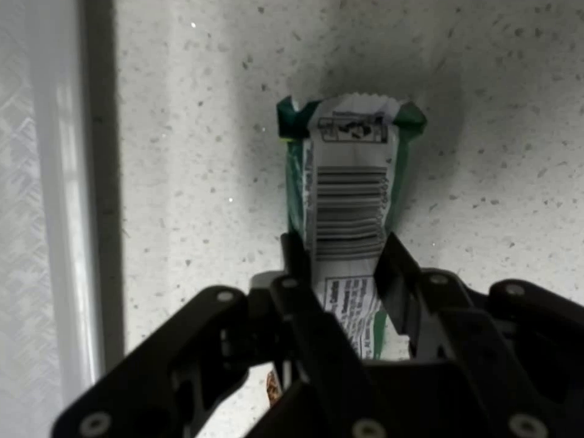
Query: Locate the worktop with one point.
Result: x=199, y=152
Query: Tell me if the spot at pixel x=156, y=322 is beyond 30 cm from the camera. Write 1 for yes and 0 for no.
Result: 0
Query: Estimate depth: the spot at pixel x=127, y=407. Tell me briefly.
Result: I'd say 8.1 cm.
